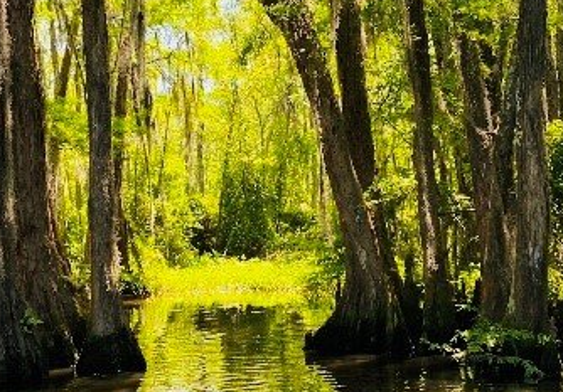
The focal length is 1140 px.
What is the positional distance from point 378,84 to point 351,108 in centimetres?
271

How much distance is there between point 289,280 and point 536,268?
1755cm

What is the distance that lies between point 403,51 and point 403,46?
1186 mm

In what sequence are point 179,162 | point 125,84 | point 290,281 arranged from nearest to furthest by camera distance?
point 125,84
point 290,281
point 179,162

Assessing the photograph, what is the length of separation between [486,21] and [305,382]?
5.36 meters

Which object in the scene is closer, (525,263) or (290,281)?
(525,263)

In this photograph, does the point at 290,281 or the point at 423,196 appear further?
the point at 290,281

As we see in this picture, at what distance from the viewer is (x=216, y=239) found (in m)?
42.9

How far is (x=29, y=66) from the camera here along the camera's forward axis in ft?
46.5

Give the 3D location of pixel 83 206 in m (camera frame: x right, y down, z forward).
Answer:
(-4.98, 0.25, 28.45)

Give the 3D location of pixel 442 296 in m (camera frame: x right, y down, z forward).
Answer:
(2.27, 1.43, 16.20)

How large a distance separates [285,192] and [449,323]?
82.5 ft

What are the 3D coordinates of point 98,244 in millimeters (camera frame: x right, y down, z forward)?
(-2309, 617, 14294)

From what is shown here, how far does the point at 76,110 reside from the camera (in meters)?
21.6

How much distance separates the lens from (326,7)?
54.4 ft

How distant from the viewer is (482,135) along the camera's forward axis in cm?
1484

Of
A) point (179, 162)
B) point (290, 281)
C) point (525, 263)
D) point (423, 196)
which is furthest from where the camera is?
point (179, 162)

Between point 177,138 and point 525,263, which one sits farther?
point 177,138

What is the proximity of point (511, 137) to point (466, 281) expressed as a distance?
16.1ft

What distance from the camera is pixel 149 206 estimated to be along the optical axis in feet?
104

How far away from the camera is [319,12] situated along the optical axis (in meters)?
16.6

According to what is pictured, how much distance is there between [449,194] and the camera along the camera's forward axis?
58.5 feet

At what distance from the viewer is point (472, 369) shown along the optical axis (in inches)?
525
